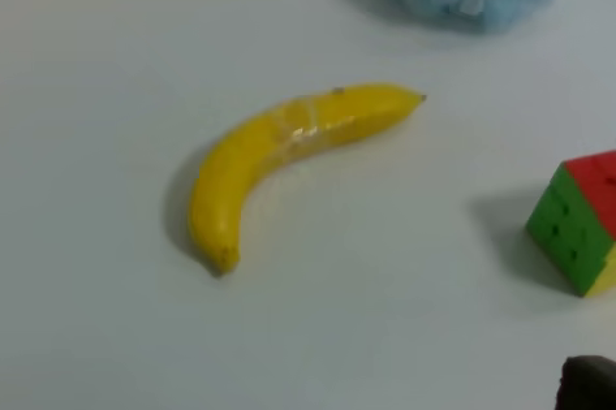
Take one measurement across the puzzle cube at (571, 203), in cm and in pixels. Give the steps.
True size ~ 7.0 cm
Opposite edges: (571, 160), (571, 281)
Size in the image = 281 - 160 = 121 px
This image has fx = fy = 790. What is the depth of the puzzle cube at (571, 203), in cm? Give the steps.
Depth = focal length * true size / size in the image = 790 * 7.0 / 121 = 45.7 cm
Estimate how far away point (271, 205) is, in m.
0.486
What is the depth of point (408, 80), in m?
0.548
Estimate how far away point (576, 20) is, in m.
0.585
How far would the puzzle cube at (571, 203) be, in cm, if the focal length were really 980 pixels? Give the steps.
Depth = focal length * true size / size in the image = 980 * 7.0 / 121 = 56.7 cm
